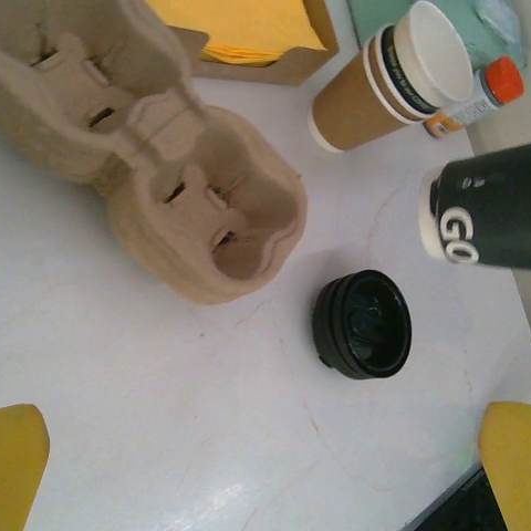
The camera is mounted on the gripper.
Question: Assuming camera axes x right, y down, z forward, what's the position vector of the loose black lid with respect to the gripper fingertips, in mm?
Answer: (90, 16, 279)

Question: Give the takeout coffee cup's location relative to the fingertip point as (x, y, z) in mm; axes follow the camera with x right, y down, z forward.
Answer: (136, -66, 126)

